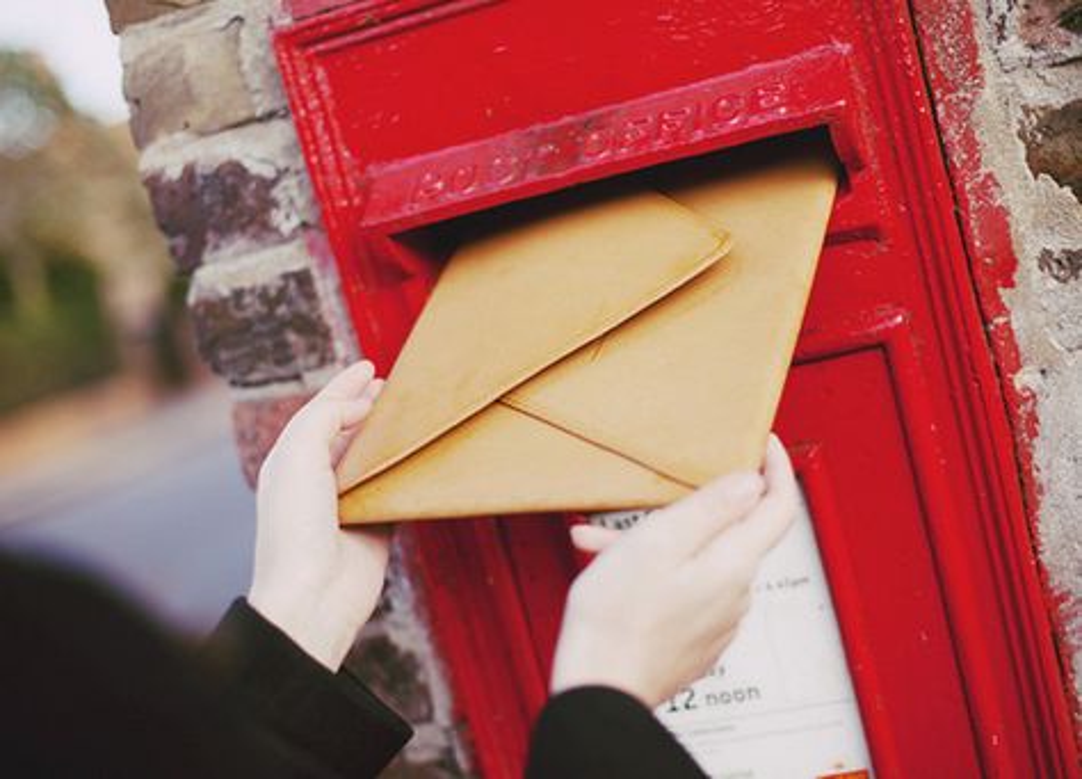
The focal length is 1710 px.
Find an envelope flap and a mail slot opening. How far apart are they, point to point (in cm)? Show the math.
Envelope flap: at (526, 311), depth ≈ 78.6 cm
Mail slot opening: at (667, 174), depth ≈ 84.9 cm
Gap in the image plane ≈ 10.0 cm
Depth gap = 84.9 - 78.6 = 6.3 cm
Distance = √(gap in the image plane² + depth gap²) = √(10.0² + 6.3²) = 11.8 cm
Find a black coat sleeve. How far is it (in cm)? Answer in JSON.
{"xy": [304, 697], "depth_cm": 77.7}
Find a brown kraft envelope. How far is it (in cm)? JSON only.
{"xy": [599, 352], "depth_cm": 76.5}
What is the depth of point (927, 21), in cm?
80.4
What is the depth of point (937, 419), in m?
0.844
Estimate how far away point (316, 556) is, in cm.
80.6
